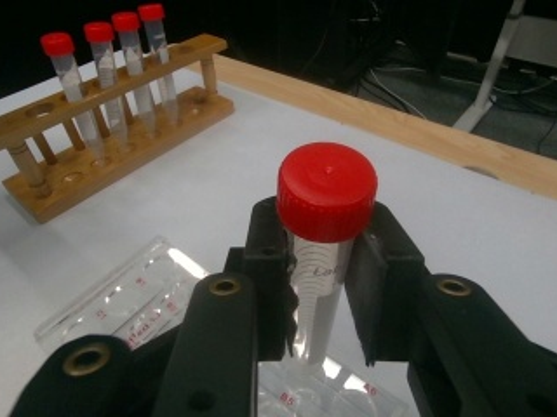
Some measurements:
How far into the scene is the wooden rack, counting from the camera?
347 millimetres.
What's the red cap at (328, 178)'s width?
18 millimetres.
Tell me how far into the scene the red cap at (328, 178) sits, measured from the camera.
69 millimetres.
